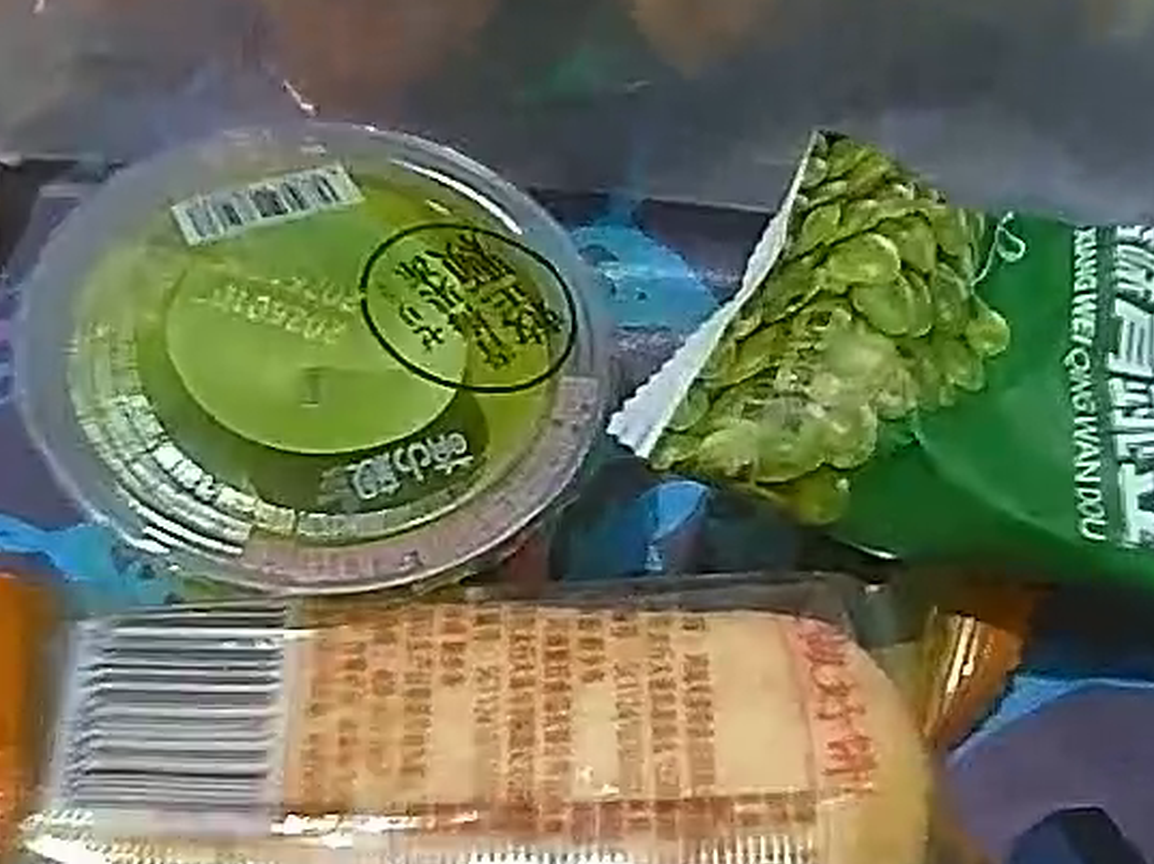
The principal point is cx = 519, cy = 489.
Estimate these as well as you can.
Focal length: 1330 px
**If the camera's axes are x right, y down, z forward, what are the coordinates of the green jelly cup relative to the camera, in centimeters?**
(-1.6, -1.0, 12.3)

**How is the green packet positioned relative to the camera? Give its x, y, z in centimeters, where the axes are x right, y down, z forward.**
(4.0, -0.8, 11.4)

